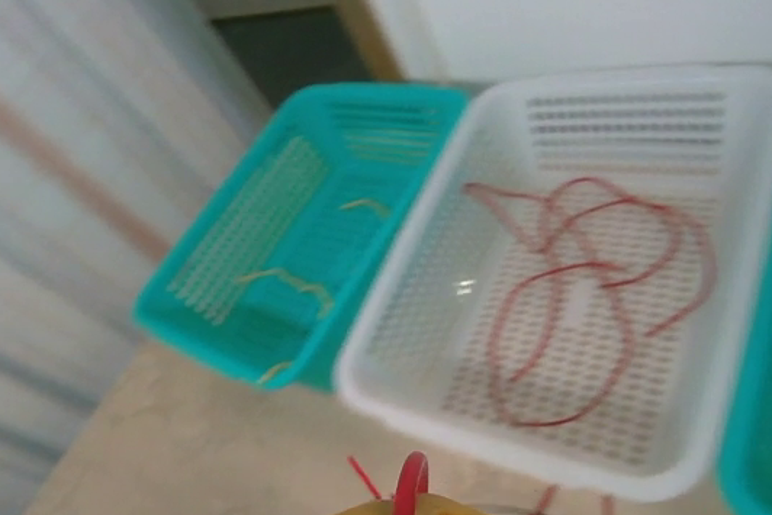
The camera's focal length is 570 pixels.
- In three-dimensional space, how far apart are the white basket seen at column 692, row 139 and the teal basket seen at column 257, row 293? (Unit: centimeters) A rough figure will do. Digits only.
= 48
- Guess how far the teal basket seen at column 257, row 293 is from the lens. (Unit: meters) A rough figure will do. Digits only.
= 0.69
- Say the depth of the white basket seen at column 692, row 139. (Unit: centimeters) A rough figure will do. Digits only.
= 49
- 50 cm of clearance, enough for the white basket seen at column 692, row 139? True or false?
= True.
